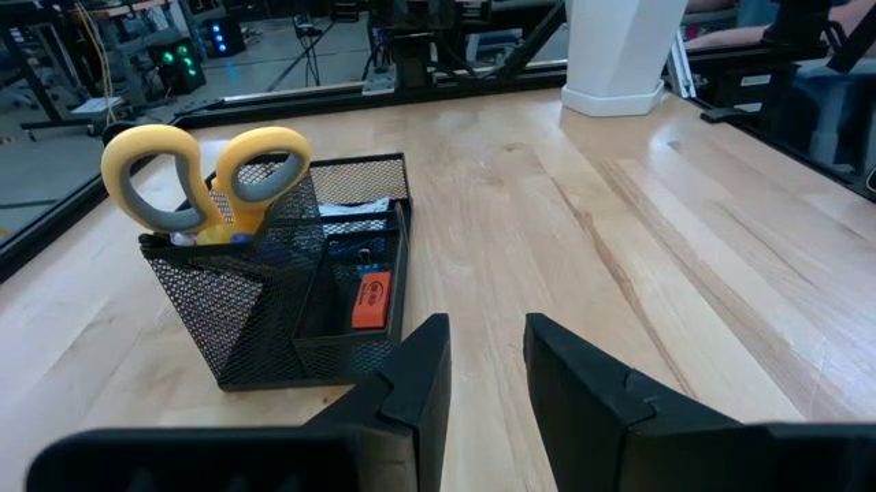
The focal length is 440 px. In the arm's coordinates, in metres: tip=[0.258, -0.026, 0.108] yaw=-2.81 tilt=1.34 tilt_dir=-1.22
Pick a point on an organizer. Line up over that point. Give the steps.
Organizer: at (260, 293)
Spot straight below the gripper: below the image
Offset right in the image ≈ -0.106 m
Offset up in the image ≈ 0.091 m
Image right, in the arm's axes = (cos(yaw), sin(yaw)) = (cos(-2.81), sin(-2.81)) = (-0.946, -0.326)
Image up, in the arm's axes = (-sin(yaw), cos(yaw)) = (0.326, -0.946)
Move = offset right * image right + offset up * image up = -0.106 * (-0.946, -0.326) + 0.091 * (0.326, -0.946) = (0.130, -0.052) m
New position = tip + move = (0.258, -0.026) + (0.130, -0.052) = (0.388, -0.078) m
Distance to move = sqrt(0.130^2 + (-0.052)^2) = 0.140 m
Lined up before the move (within 0.02 m)? 0.140 >= 0.02, so no
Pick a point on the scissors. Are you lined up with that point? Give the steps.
Scissors: at (144, 141)
Spot straight below the gripper: below the image
Offset right in the image ≈ -0.122 m
Offset up in the image ≈ 0.080 m
Image right, in the arm's axes = (cos(yaw), sin(yaw)) = (cos(-2.81), sin(-2.81)) = (-0.946, -0.326)
Image up, in the arm's axes = (-sin(yaw), cos(yaw)) = (0.326, -0.946)
Move = offset right * image right + offset up * image up = -0.122 * (-0.946, -0.326) + 0.080 * (0.326, -0.946) = (0.141, -0.036) m
New position = tip + move = (0.258, -0.026) + (0.141, -0.036) = (0.399, -0.062) m
Distance to move = sqrt(0.141^2 + (-0.036)^2) = 0.146 m
Lined up (within 0.02 m)? 0.146 >= 0.02, so no
